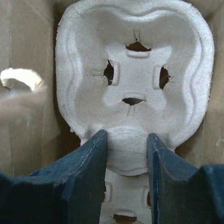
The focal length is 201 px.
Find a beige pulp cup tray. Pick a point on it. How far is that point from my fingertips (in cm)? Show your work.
Where the fingertips would meet: at (127, 135), depth ≈ 14.9 cm
Beige pulp cup tray: at (135, 84), depth ≈ 17.0 cm
Ahead = object depth - fingertip depth = 17.0 - 14.9 = 2.1 cm
Right of the fingertips ≈ 0.6 cm
Down from the fingertips ≈ -4.1 cm
Distance = √(ahead² + right² + down²) = √(2.1² + 0.6² + (-4.1)²) = 4.6 cm
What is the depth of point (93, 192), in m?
0.104
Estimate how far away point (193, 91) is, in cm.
13.3
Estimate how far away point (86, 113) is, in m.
0.149
